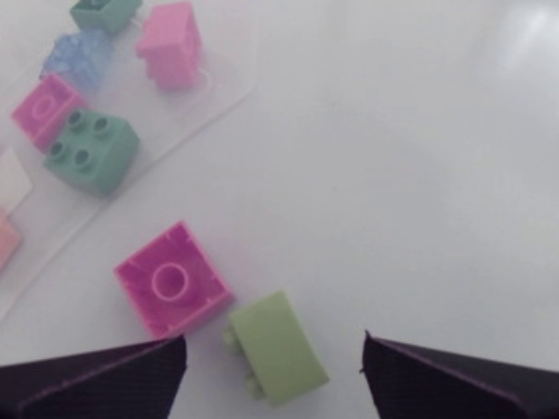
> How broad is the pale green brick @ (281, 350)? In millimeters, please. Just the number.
19
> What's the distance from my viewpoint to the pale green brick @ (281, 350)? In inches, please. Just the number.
4.1
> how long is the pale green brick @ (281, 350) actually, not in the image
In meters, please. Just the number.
0.030
